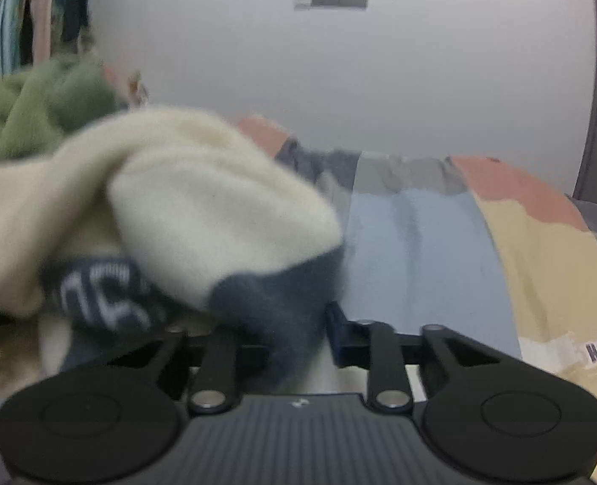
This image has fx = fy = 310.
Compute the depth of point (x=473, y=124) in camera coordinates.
1.26 meters.

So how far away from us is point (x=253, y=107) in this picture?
1.52 meters.

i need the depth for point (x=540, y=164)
1.22 meters.

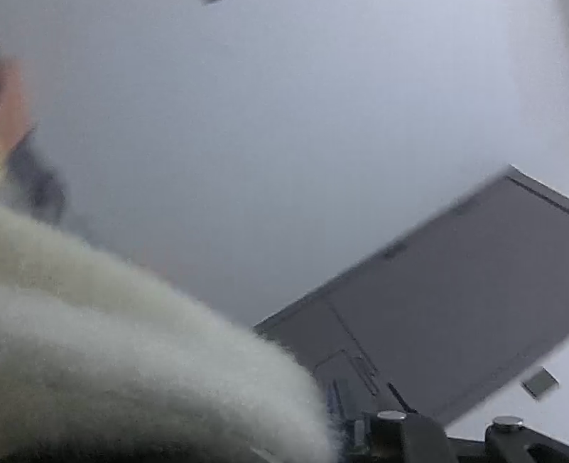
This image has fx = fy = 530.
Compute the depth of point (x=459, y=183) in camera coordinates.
2.25 meters.

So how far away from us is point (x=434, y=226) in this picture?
2.26 meters.

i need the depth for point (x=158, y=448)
0.09 meters.

